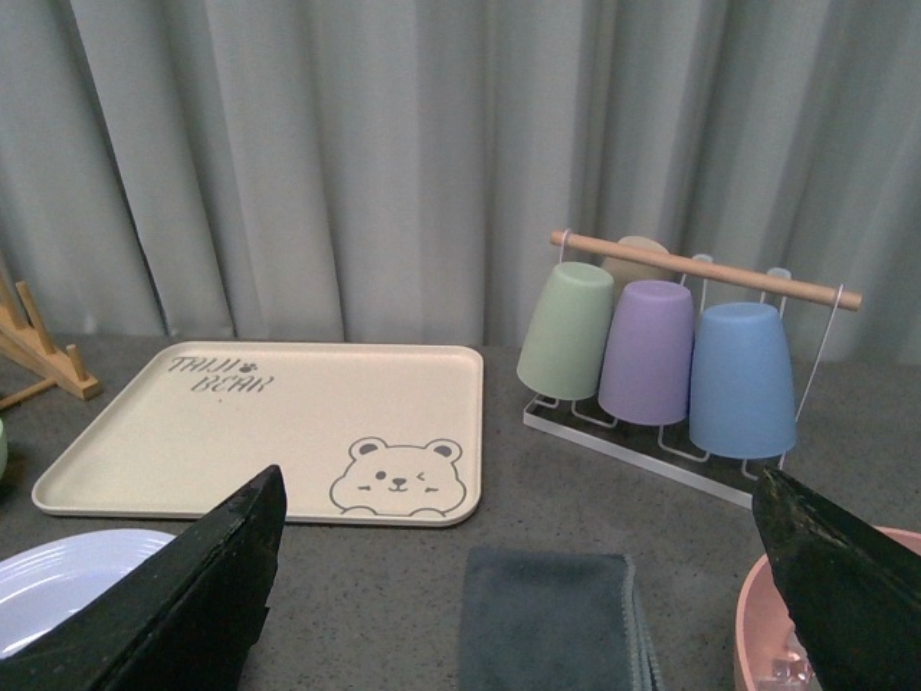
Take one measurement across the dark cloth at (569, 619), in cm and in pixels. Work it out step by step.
Actual size ≈ 12.1 cm
Endpoints: (461, 619), (643, 619)
Apparent size = 643 − 461 = 182 px
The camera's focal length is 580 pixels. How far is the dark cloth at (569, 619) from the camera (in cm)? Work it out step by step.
Distance = focal length × actual size / apparent size = 580 × 12.1 / 182 = 38.6 cm
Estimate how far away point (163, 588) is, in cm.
7.0
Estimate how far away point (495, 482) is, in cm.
50.3
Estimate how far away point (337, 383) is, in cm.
64.3
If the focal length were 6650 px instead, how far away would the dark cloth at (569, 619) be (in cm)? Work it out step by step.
Distance = focal length × actual size / apparent size = 6650 × 12.1 / 182 = 442.1 cm
